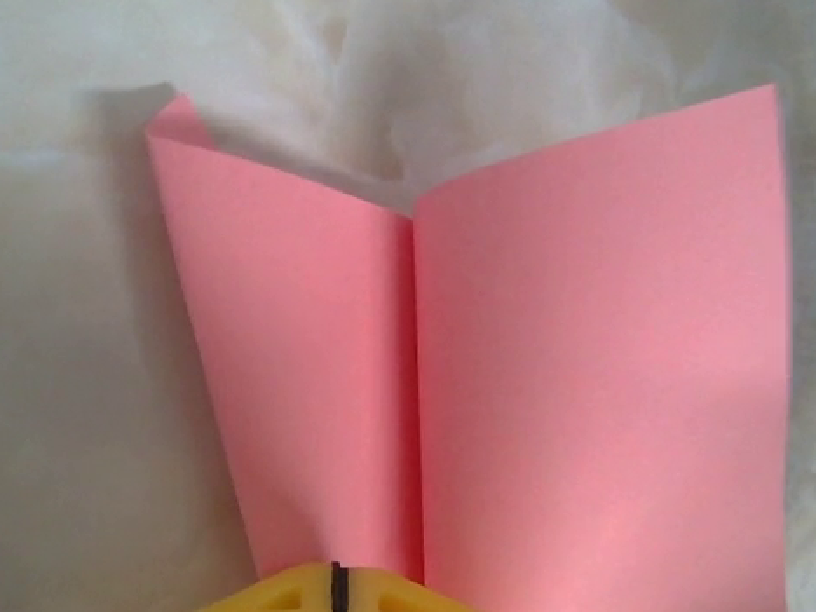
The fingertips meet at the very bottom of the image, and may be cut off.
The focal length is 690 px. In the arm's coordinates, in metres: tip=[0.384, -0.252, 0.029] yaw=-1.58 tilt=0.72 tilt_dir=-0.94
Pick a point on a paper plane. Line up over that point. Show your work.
Paper plane: pixel (591, 419)
Where the gripper would land: (292, 573)
Offset right in the picture ≈ 0.025 m
Offset up in the picture ≈ 0.026 m
Picture right, in the arm's axes = (cos(yaw), sin(yaw)) = (cos(-1.58), sin(-1.58)) = (-0.009, -1.000)
Picture up, in the arm's axes = (-sin(yaw), cos(yaw)) = (1.000, -0.009)
Move = offset right * picture right + offset up * picture up = 0.025 * (-0.009, -1.000) + 0.026 * (1.000, -0.009) = (0.026, -0.025) m
Target = tip + move = (0.384, -0.252) + (0.026, -0.025) = (0.410, -0.277) m
Length of the move = sqrt(0.026^2 + (-0.025)^2) = 0.036 m
Lined up to begin with (within 0.02 m)? 0.036 >= 0.02, so no
